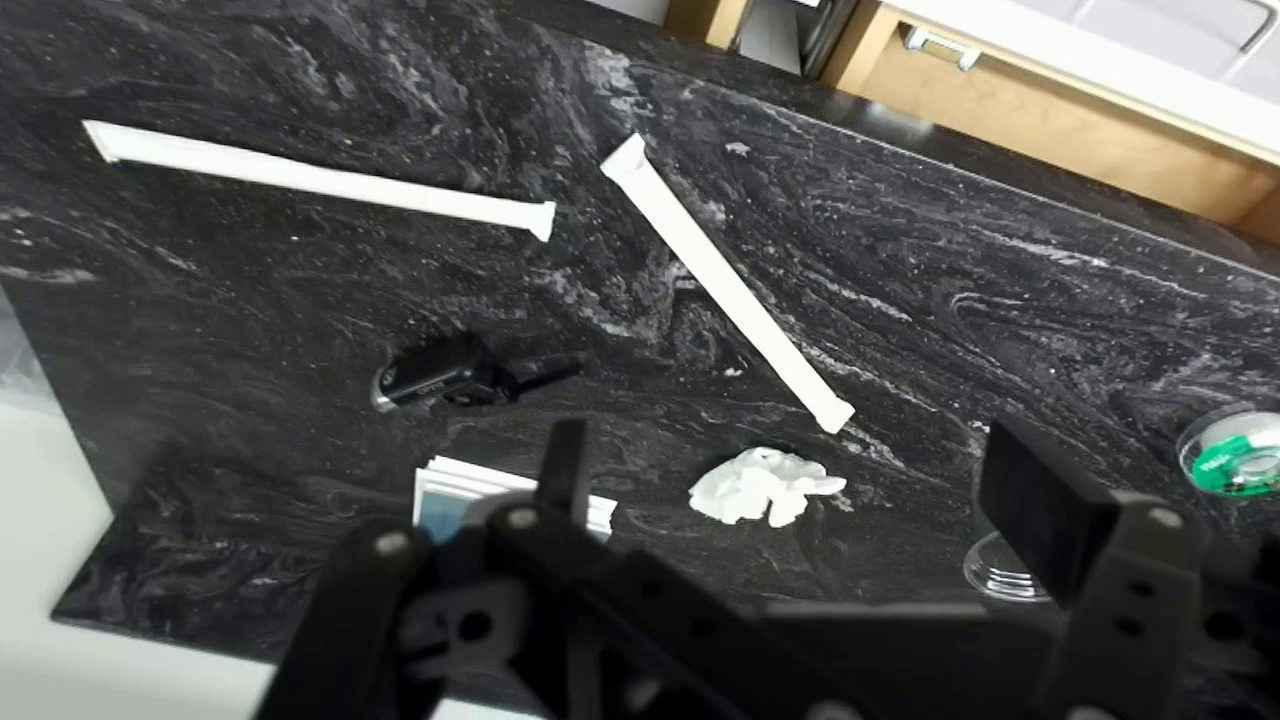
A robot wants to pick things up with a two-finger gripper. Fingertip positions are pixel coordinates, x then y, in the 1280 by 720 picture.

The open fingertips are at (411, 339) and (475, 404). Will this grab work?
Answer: Yes

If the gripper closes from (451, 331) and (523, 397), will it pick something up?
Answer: Yes

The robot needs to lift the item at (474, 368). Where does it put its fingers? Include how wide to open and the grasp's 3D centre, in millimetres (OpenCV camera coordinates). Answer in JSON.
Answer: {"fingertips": [[386, 343], [502, 406]], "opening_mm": 88, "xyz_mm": [-133, 9, 491]}

